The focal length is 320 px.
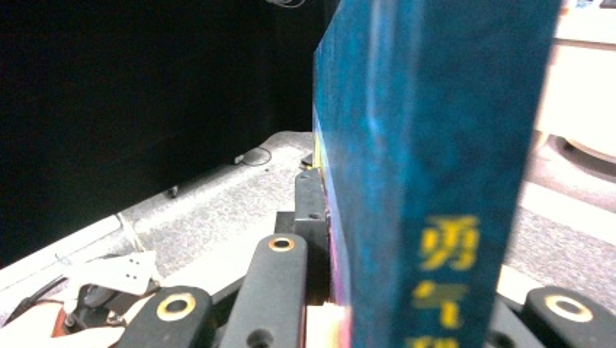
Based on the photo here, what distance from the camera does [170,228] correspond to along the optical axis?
57.68 inches

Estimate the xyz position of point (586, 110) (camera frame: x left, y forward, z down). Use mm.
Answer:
(-998, 1119, -226)

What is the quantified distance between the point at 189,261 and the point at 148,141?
0.523 metres

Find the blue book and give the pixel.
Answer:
(427, 145)

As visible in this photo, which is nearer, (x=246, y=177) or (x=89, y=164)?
(x=89, y=164)

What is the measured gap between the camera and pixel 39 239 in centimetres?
118.9

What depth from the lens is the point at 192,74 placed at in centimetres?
128.0

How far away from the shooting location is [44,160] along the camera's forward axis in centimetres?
106.6

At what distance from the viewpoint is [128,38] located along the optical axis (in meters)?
1.059

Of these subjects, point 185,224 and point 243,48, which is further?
point 185,224

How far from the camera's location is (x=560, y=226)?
1262mm

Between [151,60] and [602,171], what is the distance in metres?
2.069

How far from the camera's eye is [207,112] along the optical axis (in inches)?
55.81

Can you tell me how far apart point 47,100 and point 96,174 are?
32.4 centimetres

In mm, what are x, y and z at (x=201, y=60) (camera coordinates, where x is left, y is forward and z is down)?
(428, 1272, -462)

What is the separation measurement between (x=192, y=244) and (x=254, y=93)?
761 millimetres

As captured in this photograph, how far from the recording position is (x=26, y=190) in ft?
3.528

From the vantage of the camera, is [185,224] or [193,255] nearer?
[193,255]
